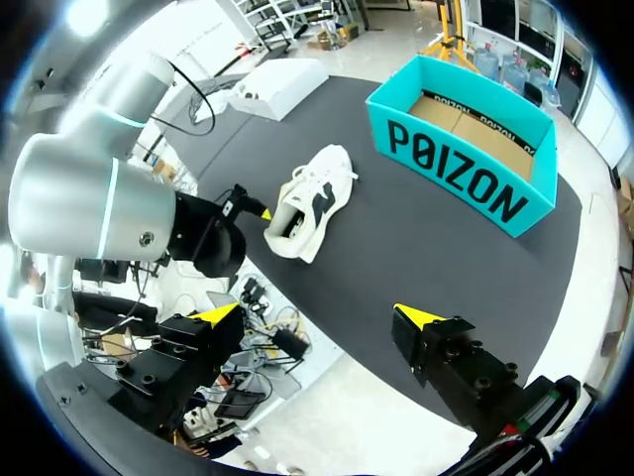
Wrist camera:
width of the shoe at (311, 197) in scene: 12.4 centimeters
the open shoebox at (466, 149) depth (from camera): 26.1 centimeters
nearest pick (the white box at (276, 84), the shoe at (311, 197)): The shoe
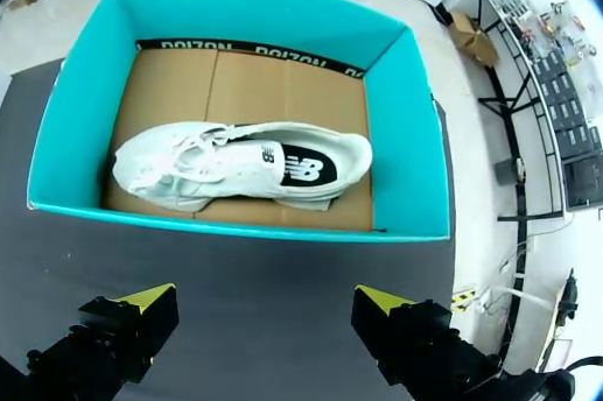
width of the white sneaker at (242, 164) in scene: 7.2 centimeters
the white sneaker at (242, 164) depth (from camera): 23.6 centimeters
